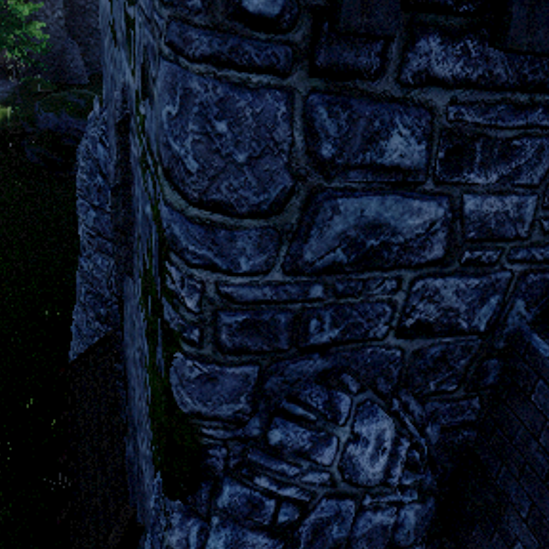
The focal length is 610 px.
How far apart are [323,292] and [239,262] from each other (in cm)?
65

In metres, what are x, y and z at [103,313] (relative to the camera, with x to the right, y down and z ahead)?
(-3.41, 0.84, 12.78)

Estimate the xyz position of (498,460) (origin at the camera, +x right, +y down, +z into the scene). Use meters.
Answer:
(2.00, 1.65, 5.14)

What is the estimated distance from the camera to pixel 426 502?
5.47m

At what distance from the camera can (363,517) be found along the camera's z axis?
15.4 feet

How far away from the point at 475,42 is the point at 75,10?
54.6 metres

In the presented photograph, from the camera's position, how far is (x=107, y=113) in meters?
11.3

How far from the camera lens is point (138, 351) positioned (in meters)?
7.52

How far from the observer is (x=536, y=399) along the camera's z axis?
15.2 feet

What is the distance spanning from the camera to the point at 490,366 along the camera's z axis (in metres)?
5.01

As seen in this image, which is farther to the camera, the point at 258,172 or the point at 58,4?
the point at 58,4

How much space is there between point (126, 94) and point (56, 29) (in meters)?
48.4

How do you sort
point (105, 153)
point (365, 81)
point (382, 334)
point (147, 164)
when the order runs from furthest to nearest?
point (105, 153)
point (147, 164)
point (382, 334)
point (365, 81)

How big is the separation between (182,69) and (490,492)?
4297 mm

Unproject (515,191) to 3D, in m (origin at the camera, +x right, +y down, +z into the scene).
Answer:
(1.69, -0.57, 4.16)

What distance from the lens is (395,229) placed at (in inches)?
159

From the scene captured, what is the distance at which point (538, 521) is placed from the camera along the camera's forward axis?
4641 millimetres

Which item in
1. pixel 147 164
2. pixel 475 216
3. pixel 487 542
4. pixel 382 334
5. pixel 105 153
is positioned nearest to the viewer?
pixel 475 216

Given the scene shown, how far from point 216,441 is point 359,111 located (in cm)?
262

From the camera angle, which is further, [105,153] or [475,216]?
[105,153]

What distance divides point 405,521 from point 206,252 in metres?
2.96

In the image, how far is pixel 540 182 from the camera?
417 cm
